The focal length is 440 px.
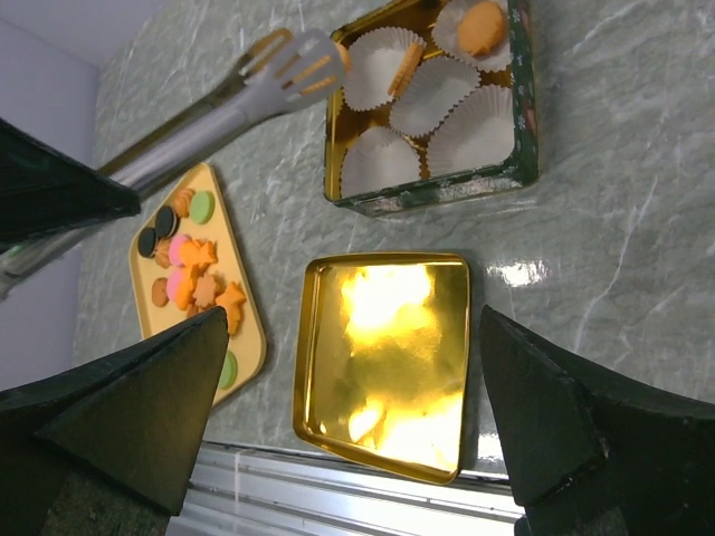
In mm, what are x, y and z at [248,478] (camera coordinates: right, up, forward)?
(-125, -227, 464)

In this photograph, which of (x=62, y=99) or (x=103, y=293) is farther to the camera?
(x=62, y=99)

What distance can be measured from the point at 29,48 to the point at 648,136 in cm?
103.4

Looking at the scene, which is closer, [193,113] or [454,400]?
[193,113]

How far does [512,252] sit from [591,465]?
0.888 feet

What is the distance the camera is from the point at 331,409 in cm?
40.9

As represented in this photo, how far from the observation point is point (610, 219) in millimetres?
294

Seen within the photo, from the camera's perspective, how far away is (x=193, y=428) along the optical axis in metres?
0.121

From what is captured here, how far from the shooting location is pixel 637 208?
28.6 centimetres

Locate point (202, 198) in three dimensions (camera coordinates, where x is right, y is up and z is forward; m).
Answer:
(-0.215, 0.089, 0.576)

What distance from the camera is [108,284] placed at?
28.75 inches

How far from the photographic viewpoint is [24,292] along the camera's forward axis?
748 millimetres

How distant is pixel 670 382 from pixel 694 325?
3.7 cm

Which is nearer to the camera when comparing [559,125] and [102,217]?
[102,217]

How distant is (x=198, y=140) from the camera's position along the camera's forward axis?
262 mm

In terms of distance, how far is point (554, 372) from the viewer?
0.090 metres

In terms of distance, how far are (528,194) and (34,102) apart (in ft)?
3.028
